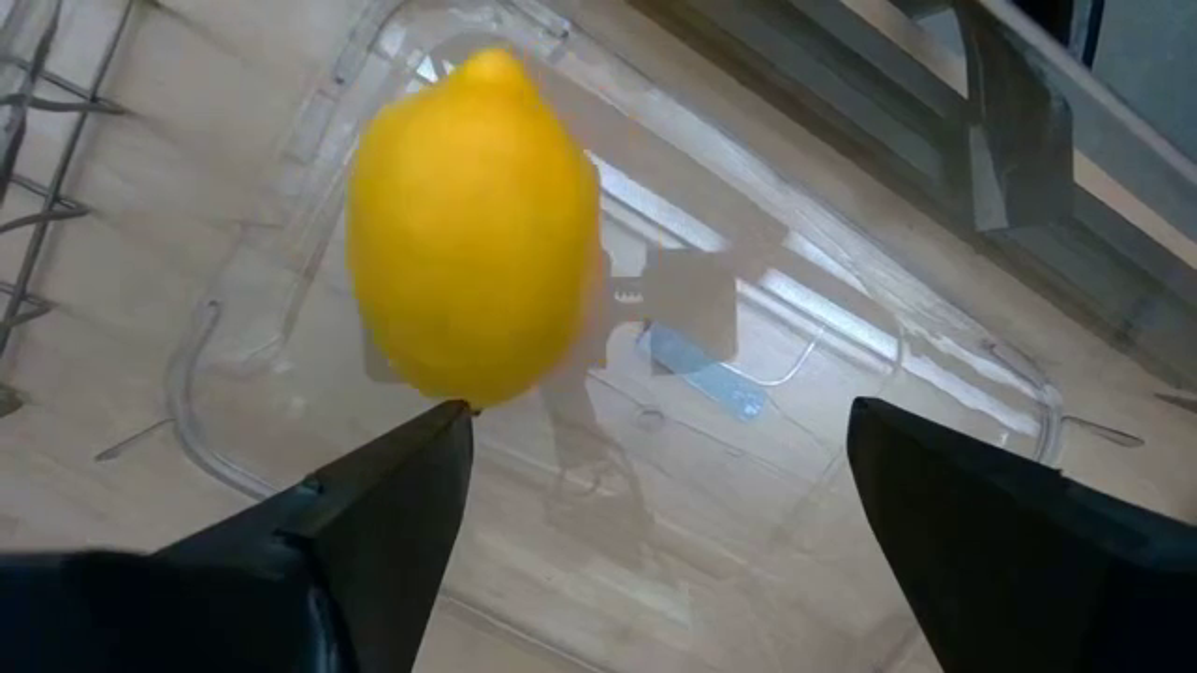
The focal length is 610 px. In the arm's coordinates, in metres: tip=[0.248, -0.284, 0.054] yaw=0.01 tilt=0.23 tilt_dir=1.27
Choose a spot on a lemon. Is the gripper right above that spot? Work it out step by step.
Lemon: pixel (477, 225)
Spot straight below the gripper: (623, 373)
Gap right in the picture: about -0.033 m
Gap up in the picture: about 0.038 m
Picture right, in the arm's axes = (cos(yaw), sin(yaw)) = (cos(0.01), sin(0.01)) = (1.000, 0.010)
Picture up, in the arm's axes = (-sin(yaw), cos(yaw)) = (-0.010, 1.000)
Move = gap right * picture right + gap up * picture up = -0.033 * (1.000, 0.010) + 0.038 * (-0.010, 1.000) = (-0.033, 0.038) m
Goal = tip + move = (0.248, -0.284) + (-0.033, 0.038) = (0.215, -0.246) m
Distance to move = sqrt((-0.033)^2 + 0.038^2) = 0.050 m
Lined up (within 0.02 m)? 0.050 >= 0.02, so no
